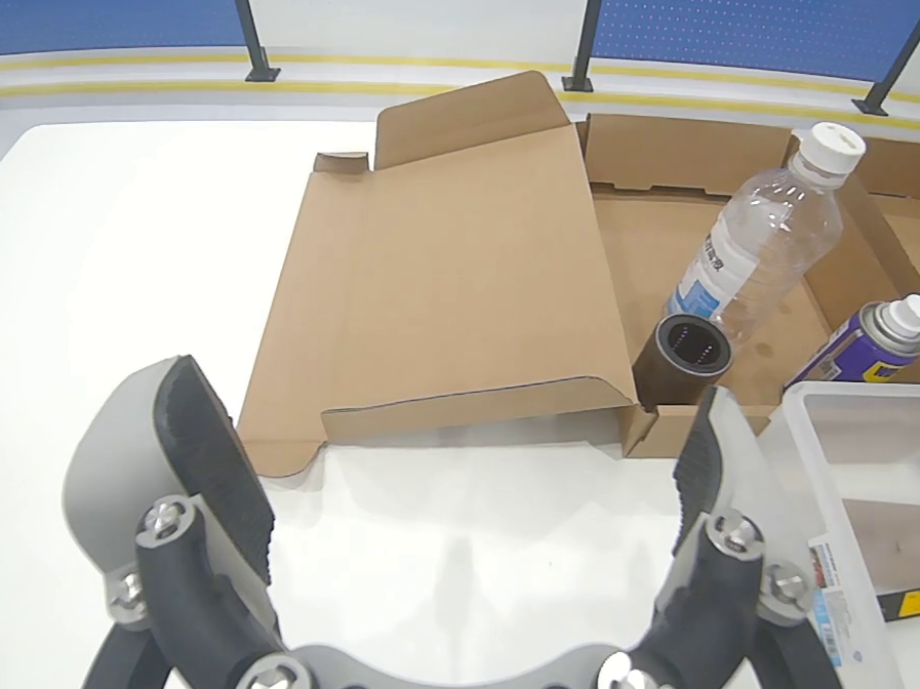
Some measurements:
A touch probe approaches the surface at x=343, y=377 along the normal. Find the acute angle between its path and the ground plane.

75°

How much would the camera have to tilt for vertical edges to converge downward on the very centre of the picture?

36°

